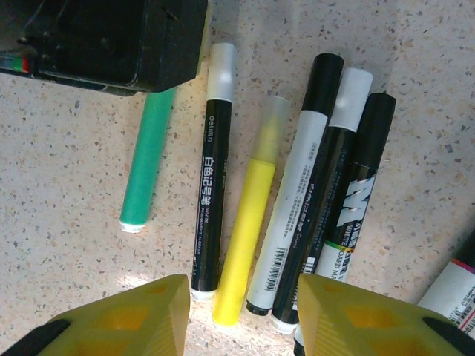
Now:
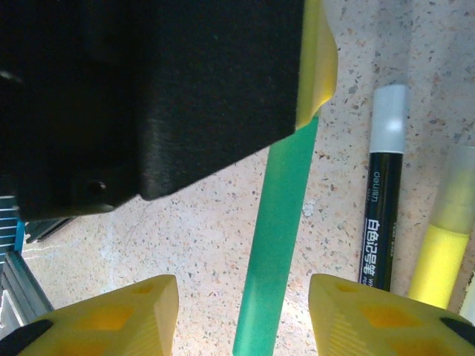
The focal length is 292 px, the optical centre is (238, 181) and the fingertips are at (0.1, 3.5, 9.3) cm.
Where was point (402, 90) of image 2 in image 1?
[232, 47]
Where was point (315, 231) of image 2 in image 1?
[160, 176]
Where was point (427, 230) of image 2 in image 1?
[248, 164]
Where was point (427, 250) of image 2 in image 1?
[249, 179]
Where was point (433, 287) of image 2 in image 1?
[253, 209]
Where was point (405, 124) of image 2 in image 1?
[234, 79]
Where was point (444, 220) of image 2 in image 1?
[259, 153]
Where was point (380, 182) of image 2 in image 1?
[214, 125]
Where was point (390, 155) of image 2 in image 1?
[222, 102]
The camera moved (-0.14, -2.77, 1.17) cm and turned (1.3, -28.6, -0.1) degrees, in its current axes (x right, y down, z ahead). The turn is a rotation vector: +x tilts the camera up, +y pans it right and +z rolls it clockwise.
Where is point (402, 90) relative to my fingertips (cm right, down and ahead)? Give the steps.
In image 1: (232, 47)
Lens distortion: small
With the camera's turn undone = (232, 47) rotated by (-1.3, 28.6, 0.1) degrees = (389, 39)
Disparity in y = 39 - 90 = -51 px
Pixels from centre = 39 - 181 = -142 px
Depth = (focal length * move down - pixels from centre * move ahead) / disparity = (292 * (-2.77) - (-142) * 1.17) / (-51) = (-808.84 - (-166.14)) / (-51) = -642.7 / (-51) = 12.6 cm
Right of the camera = (x - centre x) * depth / focal length = (402 - 238) * 12.6 / 292 = 7.1 cm
Down from the camera = (y - centre y) * depth / focal length = (90 - 181) * 12.6 / 292 = -3.9 cm
From the fingertips = (right, down, depth) - fingertips = (7.1, -3.9, 12.6) - (0.1, 3.5, 9.3) = (7.0, -7.4, 3.3) cm
Between the fingers? no
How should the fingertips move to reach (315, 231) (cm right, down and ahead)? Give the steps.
In image 1: (160, 176)
Lens distortion: small
With the camera's turn undone = (160, 176) rotated by (-1.3, 28.6, 0.1) degrees = (309, 183)
Disparity in y = 183 - 231 = -48 px
Pixels from centre = 183 - 181 = 2 px
Depth = (focal length * move down - pixels from centre * move ahead) / disparity = (292 * (-2.77) - 2 * 1.17) / (-48) = (-808.84 - 2.34) / (-48) = -811.18 / (-48) = 16.9 cm
Right of the camera = (x - centre x) * depth / focal length = (315 - 238) * 16.9 / 292 = 4.5 cm
Down from the camera = (y - centre y) * depth / focal length = (231 - 181) * 16.9 / 292 = 2.9 cm
From the fingertips = (right, down, depth) - fingertips = (4.5, 2.9, 16.9) - (0.1, 3.5, 9.3) = (4.4, -0.6, 7.6) cm
Between the fingers? no
